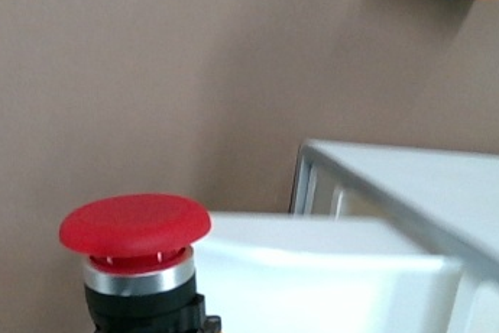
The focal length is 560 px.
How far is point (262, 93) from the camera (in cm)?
42.2
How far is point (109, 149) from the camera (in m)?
0.423
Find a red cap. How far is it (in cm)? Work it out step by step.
Pixel: (133, 233)
Edge pixels: (60, 233), (206, 233)
Size in pixels = 206 - 60 = 146 px
Physical size ≈ 3.7 cm
Distance = focal length × physical size / size in pixels = 560 × 3.7 / 146 = 14.2 cm
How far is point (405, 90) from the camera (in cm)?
43.2
